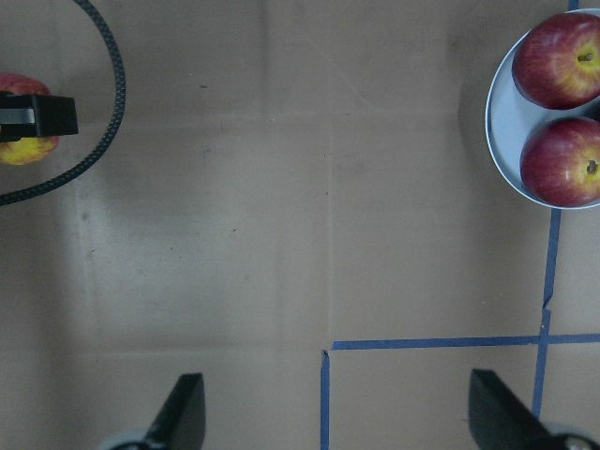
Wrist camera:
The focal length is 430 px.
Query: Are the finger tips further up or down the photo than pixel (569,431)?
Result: Up.
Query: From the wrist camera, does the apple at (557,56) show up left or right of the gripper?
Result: Right.
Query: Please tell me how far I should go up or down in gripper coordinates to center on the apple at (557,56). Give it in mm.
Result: Up 176 mm.
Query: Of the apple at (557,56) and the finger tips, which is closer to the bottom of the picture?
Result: The finger tips.
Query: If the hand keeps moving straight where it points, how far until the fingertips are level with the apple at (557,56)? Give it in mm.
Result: 204 mm.
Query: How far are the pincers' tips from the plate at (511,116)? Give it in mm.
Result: 357 mm.
